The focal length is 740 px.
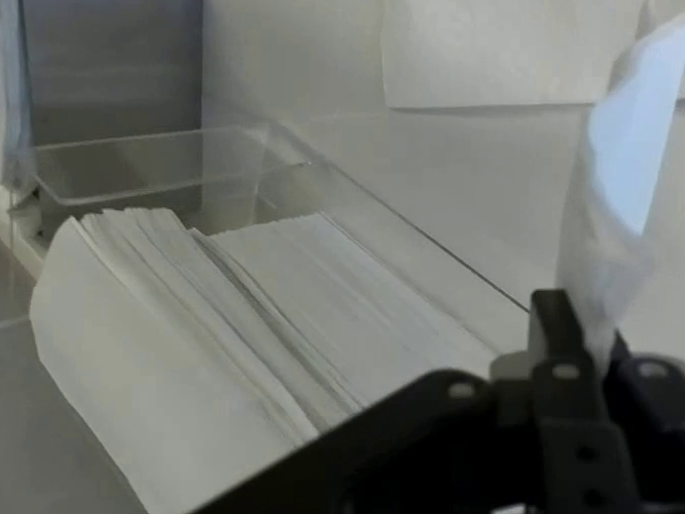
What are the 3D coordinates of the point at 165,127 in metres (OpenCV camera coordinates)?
(-0.121, -0.090, 0.532)

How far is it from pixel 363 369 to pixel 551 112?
14.3cm

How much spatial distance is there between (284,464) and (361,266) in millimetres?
307

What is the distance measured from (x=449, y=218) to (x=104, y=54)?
24.6cm

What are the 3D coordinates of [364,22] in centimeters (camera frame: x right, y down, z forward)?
(1.3, -12.6, 40.0)

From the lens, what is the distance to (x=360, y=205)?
0.433m

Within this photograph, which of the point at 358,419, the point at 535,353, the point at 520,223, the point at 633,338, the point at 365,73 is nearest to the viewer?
the point at 358,419

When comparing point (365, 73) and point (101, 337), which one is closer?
point (101, 337)

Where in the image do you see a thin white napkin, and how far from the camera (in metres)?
(635, 120), 0.151 metres

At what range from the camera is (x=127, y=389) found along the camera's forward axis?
0.319 meters

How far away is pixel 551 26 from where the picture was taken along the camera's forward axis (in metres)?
0.316

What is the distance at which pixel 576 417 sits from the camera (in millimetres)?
105

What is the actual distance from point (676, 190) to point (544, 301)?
16.8 centimetres

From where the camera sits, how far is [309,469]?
0.101 meters

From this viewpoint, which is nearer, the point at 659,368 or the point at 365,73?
the point at 659,368

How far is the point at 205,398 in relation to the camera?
287mm

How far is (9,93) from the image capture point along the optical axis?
451mm

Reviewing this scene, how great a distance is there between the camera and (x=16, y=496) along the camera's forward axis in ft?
1.235
